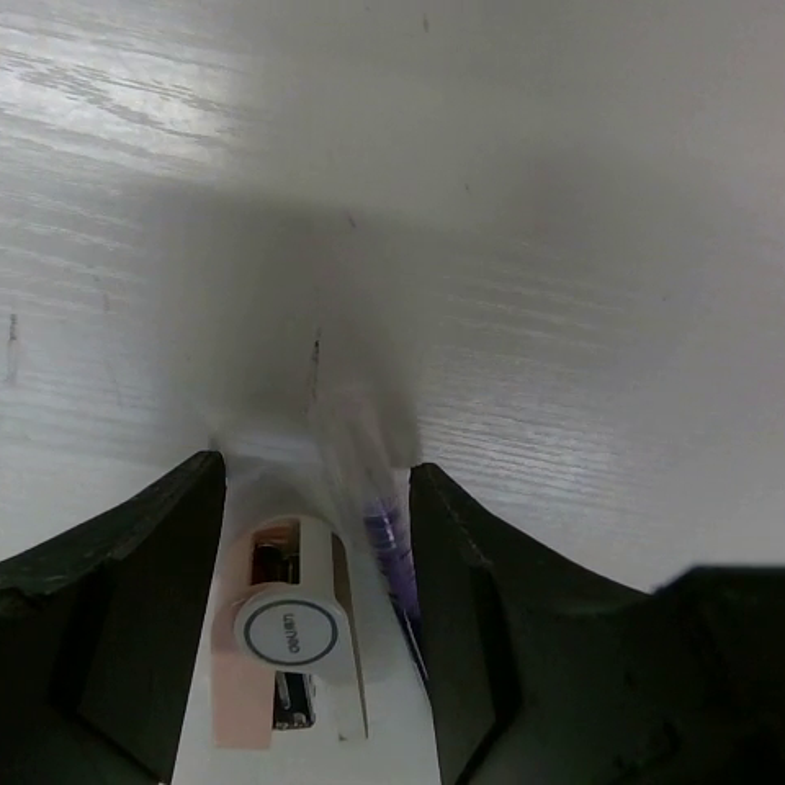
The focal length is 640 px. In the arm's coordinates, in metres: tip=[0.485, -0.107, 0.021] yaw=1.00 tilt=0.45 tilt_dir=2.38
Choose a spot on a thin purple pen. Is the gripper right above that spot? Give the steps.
Thin purple pen: pixel (386, 548)
Where the gripper would land: (311, 461)
Error right in the image ≈ 0.018 m
Error up in the image ≈ -0.025 m
Image right, in the arm's axes = (cos(yaw), sin(yaw)) = (cos(1.00), sin(1.00)) = (0.540, 0.841)
Image up, in the arm's axes = (-sin(yaw), cos(yaw)) = (-0.841, 0.540)
Move = error right × image right + error up × image up = 0.018 × (0.540, 0.841) + (-0.025) × (-0.841, 0.540) = (0.031, 0.002) m
Target = tip + move = (0.485, -0.107) + (0.031, 0.002) = (0.516, -0.105) m
Distance to move = √(0.031² + 0.002²) = 0.031 m
Lined up (within 0.02 m)? 0.031 ≥ 0.02, so no
